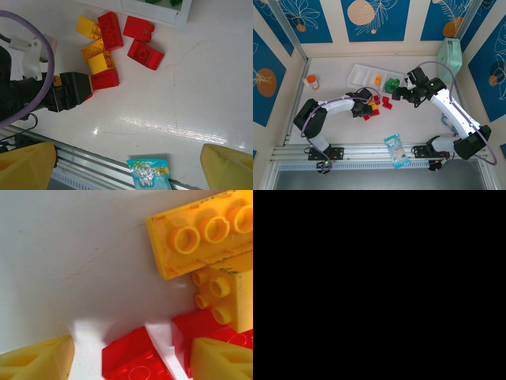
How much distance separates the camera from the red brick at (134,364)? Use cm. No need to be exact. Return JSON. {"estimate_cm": 8}
